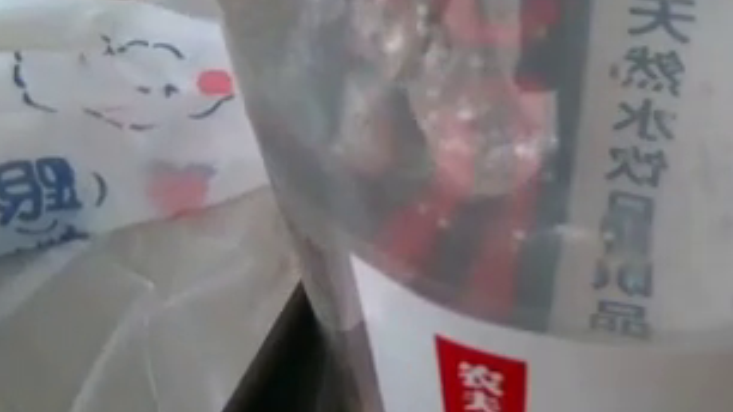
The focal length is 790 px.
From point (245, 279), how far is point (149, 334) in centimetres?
4.6

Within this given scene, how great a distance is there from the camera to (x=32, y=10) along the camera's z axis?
0.995ft

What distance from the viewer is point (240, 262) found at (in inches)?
13.61

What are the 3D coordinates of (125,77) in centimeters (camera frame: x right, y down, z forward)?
(-8.9, -4.8, 32.1)

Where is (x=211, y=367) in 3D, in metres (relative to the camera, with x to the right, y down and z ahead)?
(-0.058, 0.063, 0.311)

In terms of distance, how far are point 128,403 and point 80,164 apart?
9.9cm

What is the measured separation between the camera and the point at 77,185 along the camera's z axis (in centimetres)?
33.5

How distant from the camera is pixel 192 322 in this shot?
32.3cm

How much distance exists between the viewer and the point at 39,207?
32.6 cm

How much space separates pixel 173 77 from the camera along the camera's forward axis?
0.330 m

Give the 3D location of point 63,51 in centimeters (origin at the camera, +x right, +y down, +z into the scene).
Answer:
(-10.7, -5.5, 30.9)

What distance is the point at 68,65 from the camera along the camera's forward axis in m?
0.311

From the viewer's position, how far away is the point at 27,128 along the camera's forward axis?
31.6 centimetres

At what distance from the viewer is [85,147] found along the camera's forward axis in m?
0.331
